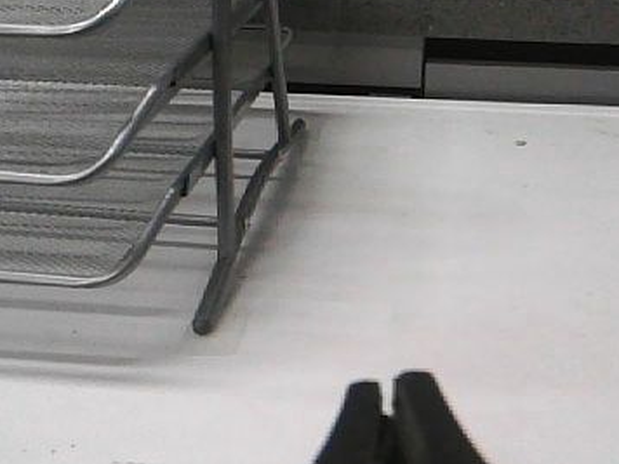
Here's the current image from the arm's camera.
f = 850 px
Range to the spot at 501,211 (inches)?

About 22.1 inches from the camera.

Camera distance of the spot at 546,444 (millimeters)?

Around 372 millimeters.

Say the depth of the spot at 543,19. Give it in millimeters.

I'd estimate 686 millimeters.

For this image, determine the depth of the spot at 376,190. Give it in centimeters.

The camera is 59.2 centimeters from the spot at 376,190.

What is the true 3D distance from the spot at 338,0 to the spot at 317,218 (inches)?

roughly 9.6 inches

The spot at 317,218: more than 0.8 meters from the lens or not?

No

